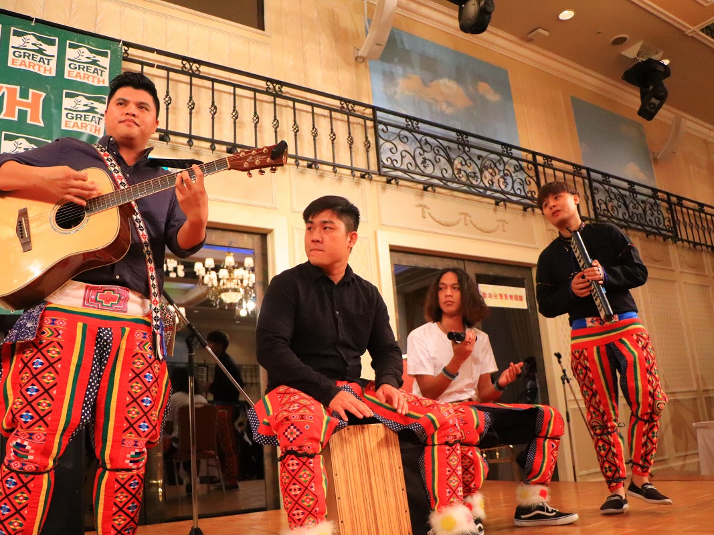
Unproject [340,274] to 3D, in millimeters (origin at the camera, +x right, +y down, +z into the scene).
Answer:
(-57, 25, 2076)

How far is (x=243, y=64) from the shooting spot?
15.4 feet

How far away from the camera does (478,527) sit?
6.38 ft

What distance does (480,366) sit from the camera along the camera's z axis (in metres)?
2.69

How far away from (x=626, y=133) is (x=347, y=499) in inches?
289

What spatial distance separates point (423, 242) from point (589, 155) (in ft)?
10.3

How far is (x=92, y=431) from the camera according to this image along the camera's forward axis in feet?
4.97

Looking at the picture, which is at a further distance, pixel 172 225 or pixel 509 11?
pixel 509 11

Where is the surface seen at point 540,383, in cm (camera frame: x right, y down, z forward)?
(174, 110, 556)

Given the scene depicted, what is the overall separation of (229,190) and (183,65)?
99cm

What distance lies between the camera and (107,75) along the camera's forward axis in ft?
12.3

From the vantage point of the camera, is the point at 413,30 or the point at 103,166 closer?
the point at 103,166

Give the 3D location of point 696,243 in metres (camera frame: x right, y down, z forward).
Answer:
(4.37, -0.31, 7.53)

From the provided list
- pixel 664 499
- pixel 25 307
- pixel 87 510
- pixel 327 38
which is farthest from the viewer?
pixel 327 38

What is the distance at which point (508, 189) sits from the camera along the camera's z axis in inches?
234

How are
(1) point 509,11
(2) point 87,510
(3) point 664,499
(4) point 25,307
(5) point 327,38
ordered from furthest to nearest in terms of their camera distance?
(1) point 509,11 > (5) point 327,38 > (2) point 87,510 > (3) point 664,499 > (4) point 25,307

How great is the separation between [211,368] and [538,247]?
3.65m

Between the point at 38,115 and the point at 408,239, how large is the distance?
2857mm

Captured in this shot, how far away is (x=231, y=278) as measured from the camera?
413 cm

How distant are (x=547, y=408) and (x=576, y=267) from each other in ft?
2.66

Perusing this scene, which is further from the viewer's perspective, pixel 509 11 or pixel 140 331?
pixel 509 11

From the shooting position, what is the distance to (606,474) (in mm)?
2557

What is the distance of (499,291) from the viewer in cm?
562
